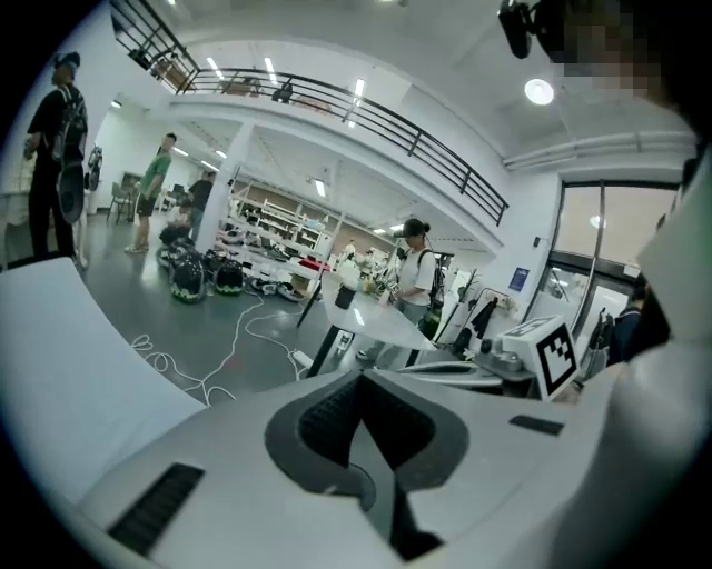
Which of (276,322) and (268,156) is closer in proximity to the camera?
(276,322)

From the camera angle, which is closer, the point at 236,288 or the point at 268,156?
the point at 236,288

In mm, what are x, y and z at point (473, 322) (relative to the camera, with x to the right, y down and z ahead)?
(2361, 786, 3051)

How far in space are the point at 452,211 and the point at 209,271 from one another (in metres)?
4.064

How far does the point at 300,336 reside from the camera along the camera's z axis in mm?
1736

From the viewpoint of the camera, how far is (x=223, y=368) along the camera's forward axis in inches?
35.79

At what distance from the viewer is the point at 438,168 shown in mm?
2676

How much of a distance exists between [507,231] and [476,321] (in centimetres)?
223.3

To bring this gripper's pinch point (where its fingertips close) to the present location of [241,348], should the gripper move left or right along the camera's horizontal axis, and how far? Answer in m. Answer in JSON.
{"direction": "left", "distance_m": 0.975}

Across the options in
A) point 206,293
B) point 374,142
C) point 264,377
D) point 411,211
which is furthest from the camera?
point 411,211

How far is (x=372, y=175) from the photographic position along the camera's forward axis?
2632mm

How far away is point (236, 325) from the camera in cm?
138.9

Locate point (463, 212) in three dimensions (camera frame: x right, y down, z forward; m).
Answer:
(2.021, -1.408, 2.816)

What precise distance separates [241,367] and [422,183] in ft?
11.222

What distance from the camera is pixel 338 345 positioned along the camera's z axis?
1806 millimetres

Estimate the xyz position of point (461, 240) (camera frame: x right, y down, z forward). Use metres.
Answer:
(2.831, -1.239, 4.181)

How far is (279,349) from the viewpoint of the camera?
1.386m

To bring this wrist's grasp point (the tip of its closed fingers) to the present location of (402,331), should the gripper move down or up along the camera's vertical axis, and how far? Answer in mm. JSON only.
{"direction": "down", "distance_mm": 217}

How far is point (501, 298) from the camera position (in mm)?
2717

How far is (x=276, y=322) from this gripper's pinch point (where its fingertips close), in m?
1.921

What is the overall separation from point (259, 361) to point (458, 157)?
4477 millimetres

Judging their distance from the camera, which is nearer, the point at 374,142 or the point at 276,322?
the point at 276,322

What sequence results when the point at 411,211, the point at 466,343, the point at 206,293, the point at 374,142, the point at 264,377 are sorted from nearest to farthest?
the point at 264,377, the point at 206,293, the point at 374,142, the point at 466,343, the point at 411,211

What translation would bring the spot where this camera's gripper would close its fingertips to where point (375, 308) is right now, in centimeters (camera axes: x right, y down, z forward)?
(10.5, 11.0, 104.5)

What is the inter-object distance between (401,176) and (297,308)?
8.758ft

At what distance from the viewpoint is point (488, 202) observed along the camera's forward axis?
119.87 inches

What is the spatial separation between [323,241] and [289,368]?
6639 mm
